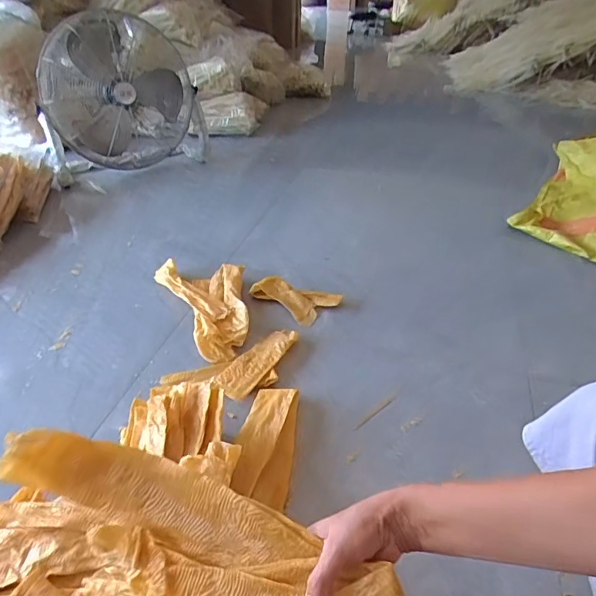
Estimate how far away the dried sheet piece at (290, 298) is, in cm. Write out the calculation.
Edges: (255, 282), (338, 306)
Actual size ≈ 21.5 cm
Size in pixels = √((338 - 255)² + (306 - 282)²) = 86 px
Focal length ≈ 490 px
Distance from the camera = focal length × actual size / size in pixels = 490 × 21.5 / 86 = 122.5 cm
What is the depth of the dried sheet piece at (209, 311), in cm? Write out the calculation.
Edges: (224, 263), (224, 362)
Actual size ≈ 24.1 cm
Size in pixels = 362 - 263 = 99 px
Distance from the camera = focal length × actual size / size in pixels = 490 × 24.1 / 99 = 119.3 cm
